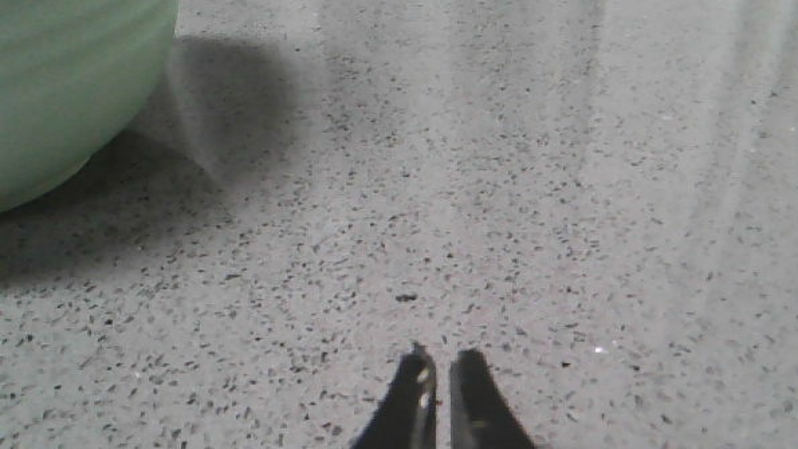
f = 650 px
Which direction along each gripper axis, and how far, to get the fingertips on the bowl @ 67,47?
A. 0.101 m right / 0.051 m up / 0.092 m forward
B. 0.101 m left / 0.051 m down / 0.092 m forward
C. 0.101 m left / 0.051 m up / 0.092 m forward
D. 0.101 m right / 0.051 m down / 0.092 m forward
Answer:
C. 0.101 m left / 0.051 m up / 0.092 m forward
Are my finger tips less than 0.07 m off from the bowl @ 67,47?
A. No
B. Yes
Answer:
A. No
